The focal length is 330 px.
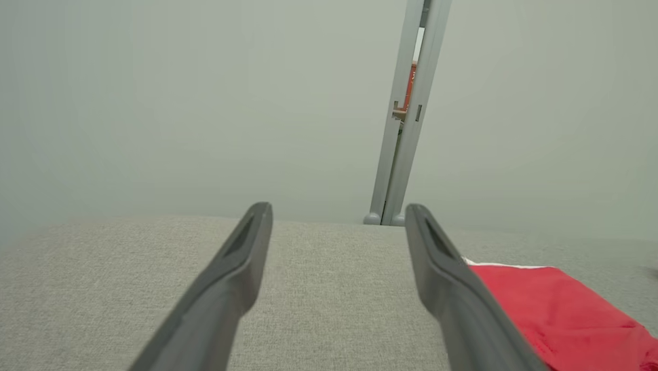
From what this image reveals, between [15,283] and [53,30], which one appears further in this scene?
[53,30]

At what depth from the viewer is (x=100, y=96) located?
653 mm

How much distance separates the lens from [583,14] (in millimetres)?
647

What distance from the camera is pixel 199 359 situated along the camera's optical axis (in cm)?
6.0

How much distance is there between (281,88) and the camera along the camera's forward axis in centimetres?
66.8

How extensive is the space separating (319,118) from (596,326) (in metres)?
0.56

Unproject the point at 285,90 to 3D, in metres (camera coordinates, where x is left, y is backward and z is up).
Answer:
(0.087, -0.671, 0.190)

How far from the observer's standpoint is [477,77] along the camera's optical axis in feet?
2.25

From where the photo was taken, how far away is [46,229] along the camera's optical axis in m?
0.40

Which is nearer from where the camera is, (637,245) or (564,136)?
(637,245)

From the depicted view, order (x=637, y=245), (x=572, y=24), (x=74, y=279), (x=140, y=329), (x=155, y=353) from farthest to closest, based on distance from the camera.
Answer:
(x=572, y=24) > (x=637, y=245) > (x=74, y=279) > (x=140, y=329) > (x=155, y=353)

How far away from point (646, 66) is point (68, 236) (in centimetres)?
108.7

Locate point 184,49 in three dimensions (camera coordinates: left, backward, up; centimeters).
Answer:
(27.4, -62.9, 25.8)

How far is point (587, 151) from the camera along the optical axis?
762 millimetres

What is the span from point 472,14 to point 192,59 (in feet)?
1.78

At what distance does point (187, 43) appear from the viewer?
626 mm

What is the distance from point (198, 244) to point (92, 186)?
1.691 ft

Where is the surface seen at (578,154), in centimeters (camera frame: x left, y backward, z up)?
(-58.4, -76.5, 7.2)

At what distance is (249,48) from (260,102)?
101 millimetres

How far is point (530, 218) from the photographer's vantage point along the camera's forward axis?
0.83m

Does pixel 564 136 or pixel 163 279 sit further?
pixel 564 136

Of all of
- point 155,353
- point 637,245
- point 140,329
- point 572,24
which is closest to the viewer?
point 155,353

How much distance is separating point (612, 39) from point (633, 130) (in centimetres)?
22.6
